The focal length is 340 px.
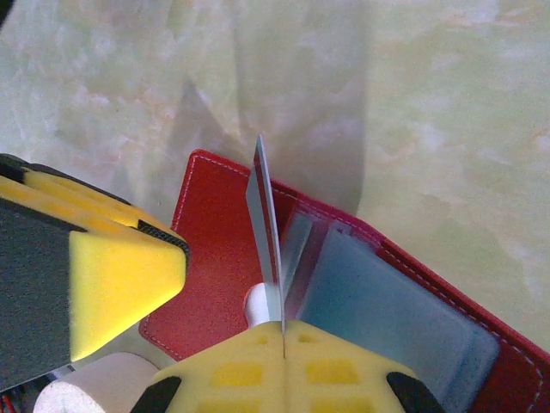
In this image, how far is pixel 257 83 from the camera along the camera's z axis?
0.14m

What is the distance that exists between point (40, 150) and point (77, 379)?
165 mm

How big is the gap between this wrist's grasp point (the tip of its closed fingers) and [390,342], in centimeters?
4.9

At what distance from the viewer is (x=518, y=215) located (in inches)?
3.96

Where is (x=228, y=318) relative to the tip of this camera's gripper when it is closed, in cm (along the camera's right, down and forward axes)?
(-2.5, 1.6, 6.5)

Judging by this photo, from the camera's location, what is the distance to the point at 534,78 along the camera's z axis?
0.10 m

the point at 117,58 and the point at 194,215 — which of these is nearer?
the point at 194,215

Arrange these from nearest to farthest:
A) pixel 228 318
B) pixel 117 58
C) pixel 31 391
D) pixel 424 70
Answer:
pixel 424 70 < pixel 228 318 < pixel 117 58 < pixel 31 391

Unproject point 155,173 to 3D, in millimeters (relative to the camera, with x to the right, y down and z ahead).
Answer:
(-66, -18, 182)

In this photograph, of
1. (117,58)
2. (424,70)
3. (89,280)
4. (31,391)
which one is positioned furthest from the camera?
(31,391)

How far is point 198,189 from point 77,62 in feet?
0.44

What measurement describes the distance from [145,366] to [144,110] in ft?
0.48

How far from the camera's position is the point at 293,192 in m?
0.14

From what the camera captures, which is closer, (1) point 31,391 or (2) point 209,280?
(2) point 209,280

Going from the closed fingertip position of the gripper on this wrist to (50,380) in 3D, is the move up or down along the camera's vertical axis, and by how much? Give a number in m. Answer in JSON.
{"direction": "down", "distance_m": 0.096}

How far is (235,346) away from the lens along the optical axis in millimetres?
76

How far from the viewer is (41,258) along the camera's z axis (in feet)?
0.27

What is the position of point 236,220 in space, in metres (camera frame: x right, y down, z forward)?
(-0.018, 0.006, 0.152)

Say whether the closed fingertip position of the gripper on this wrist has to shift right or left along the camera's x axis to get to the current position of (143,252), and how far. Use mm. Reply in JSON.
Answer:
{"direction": "left", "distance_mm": 41}

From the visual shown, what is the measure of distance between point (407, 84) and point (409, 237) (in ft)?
0.17

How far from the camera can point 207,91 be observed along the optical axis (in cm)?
15.9

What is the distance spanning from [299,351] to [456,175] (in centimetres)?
7.7

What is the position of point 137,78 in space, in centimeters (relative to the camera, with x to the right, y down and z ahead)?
(-7.7, -7.1, 18.5)

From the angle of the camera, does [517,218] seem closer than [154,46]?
Yes

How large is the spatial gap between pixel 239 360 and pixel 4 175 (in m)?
0.10

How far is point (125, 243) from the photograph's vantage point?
9.4 centimetres

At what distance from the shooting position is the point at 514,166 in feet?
0.33
